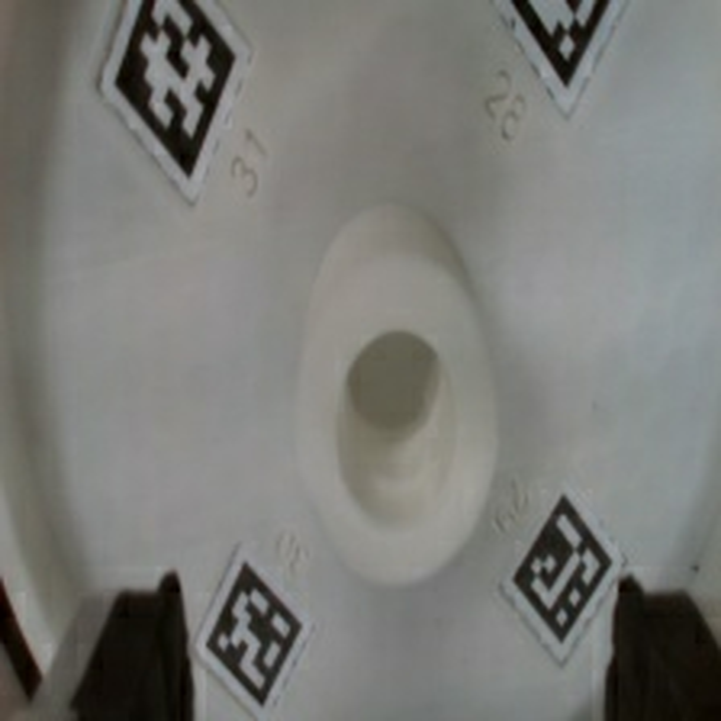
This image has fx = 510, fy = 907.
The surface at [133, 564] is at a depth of 13.7 cm.
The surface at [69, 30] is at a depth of 11.4 cm.
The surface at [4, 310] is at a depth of 12.5 cm.
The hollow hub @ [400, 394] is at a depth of 13.1 cm.
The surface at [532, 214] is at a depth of 12.4 cm.
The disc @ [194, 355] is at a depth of 12.7 cm.
